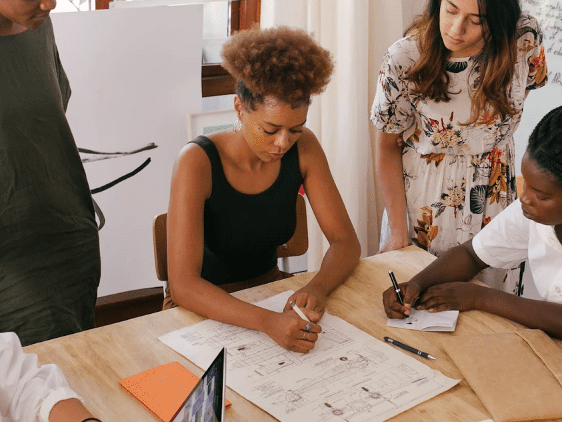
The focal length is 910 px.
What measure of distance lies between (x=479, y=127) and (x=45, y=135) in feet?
3.75

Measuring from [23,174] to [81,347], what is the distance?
19.2 inches

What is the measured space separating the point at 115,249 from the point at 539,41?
5.48 feet

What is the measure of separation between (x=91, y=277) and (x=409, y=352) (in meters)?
0.90

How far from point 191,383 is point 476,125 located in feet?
3.91

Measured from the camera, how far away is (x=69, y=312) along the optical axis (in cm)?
227

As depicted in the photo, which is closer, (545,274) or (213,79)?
(545,274)

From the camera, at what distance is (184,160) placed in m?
2.14

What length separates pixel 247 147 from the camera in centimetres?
223

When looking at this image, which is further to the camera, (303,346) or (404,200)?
(404,200)

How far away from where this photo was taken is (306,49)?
2117 millimetres

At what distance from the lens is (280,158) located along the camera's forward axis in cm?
222

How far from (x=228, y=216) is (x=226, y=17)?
162cm

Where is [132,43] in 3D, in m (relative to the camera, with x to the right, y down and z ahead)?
(-0.50, -0.57, 3.16)

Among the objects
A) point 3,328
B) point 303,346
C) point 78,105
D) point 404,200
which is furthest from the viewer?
point 78,105

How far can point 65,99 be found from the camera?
7.76 ft

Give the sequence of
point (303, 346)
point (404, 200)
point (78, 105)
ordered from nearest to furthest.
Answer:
1. point (303, 346)
2. point (404, 200)
3. point (78, 105)

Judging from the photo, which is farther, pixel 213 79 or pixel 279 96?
pixel 213 79

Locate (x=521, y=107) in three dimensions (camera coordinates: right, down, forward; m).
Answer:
(0.67, -0.29, 2.49)

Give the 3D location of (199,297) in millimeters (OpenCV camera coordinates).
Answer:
(-176, 187, 1993)

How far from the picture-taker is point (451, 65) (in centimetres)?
244

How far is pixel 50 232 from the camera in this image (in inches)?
88.1

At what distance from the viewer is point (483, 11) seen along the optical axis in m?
2.30
